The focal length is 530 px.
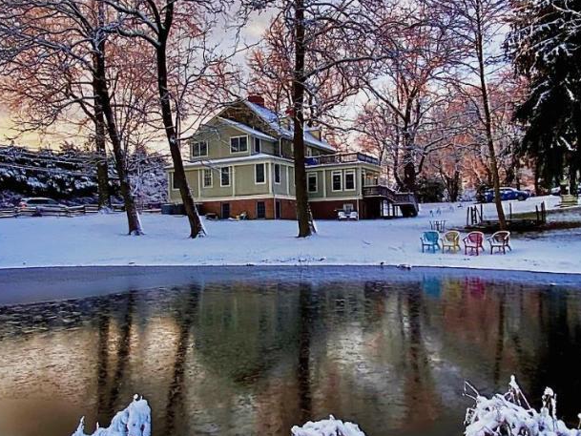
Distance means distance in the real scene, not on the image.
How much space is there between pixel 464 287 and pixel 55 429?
35.8 ft

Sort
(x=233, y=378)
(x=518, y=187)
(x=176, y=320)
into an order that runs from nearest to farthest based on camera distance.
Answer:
1. (x=233, y=378)
2. (x=176, y=320)
3. (x=518, y=187)

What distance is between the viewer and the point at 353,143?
55.1 meters

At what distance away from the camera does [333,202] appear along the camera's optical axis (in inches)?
1666

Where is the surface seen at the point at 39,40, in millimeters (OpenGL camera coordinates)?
(-9047, 6373, -18758)

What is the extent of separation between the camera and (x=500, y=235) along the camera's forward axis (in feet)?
64.9

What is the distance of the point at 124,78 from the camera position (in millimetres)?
27001

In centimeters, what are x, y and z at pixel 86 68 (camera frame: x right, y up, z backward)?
(-869, 634, -2216)

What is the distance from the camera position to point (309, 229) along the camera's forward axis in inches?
960

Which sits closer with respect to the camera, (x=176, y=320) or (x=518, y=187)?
(x=176, y=320)

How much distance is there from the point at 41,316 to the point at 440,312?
789 cm

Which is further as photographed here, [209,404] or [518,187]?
[518,187]

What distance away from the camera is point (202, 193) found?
4037 cm

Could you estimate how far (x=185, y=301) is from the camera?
1213 cm

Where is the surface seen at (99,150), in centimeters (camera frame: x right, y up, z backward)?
(-1122, 396, -3063)

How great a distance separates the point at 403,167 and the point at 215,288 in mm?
33638

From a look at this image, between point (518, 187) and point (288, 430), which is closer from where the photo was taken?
point (288, 430)

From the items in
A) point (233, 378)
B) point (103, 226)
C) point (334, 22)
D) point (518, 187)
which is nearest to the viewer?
point (233, 378)

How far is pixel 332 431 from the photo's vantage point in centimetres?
416

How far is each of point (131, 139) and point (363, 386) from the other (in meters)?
23.5

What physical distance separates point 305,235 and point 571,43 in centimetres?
1326

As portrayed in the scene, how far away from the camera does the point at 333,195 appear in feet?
139

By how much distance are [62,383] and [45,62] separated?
17730 mm
